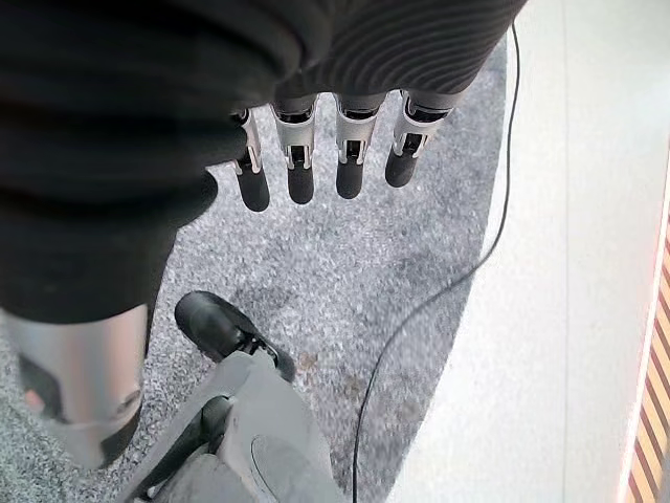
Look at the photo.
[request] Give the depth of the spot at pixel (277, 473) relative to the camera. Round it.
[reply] 0.14 meters
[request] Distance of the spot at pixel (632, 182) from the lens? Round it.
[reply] 0.74 meters
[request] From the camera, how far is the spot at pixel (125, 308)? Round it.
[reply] 0.06 meters
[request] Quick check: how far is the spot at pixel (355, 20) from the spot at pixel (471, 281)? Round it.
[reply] 0.59 meters
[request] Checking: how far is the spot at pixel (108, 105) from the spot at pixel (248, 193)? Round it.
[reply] 0.13 meters
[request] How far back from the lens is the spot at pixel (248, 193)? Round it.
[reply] 0.17 meters
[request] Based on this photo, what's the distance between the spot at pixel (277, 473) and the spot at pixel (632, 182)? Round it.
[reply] 0.97 meters
